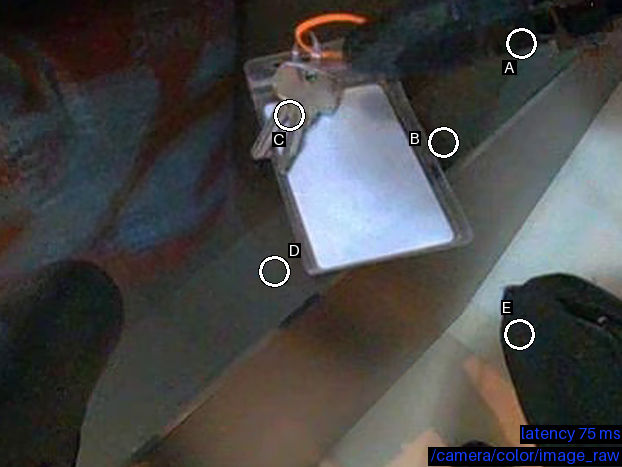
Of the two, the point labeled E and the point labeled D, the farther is the point labeled D.
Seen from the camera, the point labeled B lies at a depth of 10.5 inches.
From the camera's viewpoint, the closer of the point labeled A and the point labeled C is the point labeled A.
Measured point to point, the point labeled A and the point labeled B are 2.5 inches apart.
